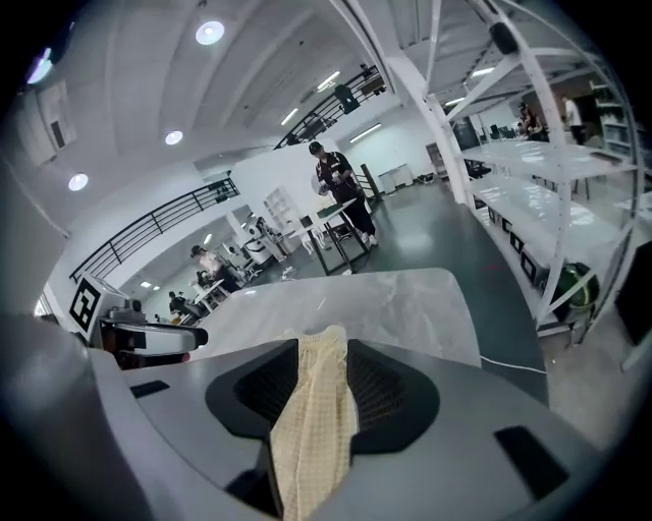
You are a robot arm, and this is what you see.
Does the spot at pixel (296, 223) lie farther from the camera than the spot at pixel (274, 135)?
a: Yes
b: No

b

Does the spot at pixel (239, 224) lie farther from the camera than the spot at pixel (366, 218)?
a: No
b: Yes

b

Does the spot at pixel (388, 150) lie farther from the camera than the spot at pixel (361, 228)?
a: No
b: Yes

b

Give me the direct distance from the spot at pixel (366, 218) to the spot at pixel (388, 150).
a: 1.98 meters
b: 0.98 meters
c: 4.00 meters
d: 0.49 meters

c

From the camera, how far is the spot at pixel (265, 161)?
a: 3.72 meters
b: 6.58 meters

a

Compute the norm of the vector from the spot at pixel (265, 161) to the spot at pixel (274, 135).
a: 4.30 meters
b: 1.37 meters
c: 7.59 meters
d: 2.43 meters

a

